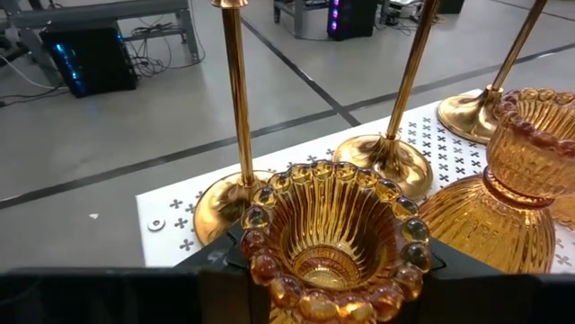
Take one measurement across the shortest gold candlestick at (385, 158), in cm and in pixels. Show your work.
Actual size ≈ 6.1 cm
Endpoints: (348, 140), (432, 181)
Size in the image = sqrt((432 - 348)^2 + (181 - 140)^2) = 93 px
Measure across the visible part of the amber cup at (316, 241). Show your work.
Actual size ≈ 4.2 cm
Endpoints: (242, 241), (428, 241)
Size in the image = 428 - 242 = 186 px
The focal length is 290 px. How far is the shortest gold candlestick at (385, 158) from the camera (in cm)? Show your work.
Distance from the camera = focal length * actual size / size in the image = 290 * 6.1 / 93 = 19.0 cm
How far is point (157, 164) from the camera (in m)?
1.643
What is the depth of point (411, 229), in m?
0.068
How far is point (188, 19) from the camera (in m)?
2.451
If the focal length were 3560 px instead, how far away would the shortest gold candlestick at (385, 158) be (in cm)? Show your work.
Distance from the camera = focal length * actual size / size in the image = 3560 * 6.1 / 93 = 233.5 cm
